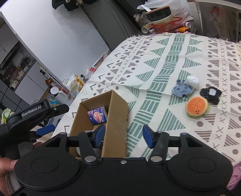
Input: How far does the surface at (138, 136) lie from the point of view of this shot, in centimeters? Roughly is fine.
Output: Approx. 30cm.
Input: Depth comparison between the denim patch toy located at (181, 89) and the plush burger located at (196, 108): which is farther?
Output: The denim patch toy.
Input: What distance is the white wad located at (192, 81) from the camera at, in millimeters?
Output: Approx. 265mm.
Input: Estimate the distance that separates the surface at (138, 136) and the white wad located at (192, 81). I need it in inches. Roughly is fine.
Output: Approx. 8in.
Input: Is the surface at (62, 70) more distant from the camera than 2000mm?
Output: No.
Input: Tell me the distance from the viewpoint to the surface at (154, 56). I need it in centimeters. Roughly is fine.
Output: Approx. 47cm.
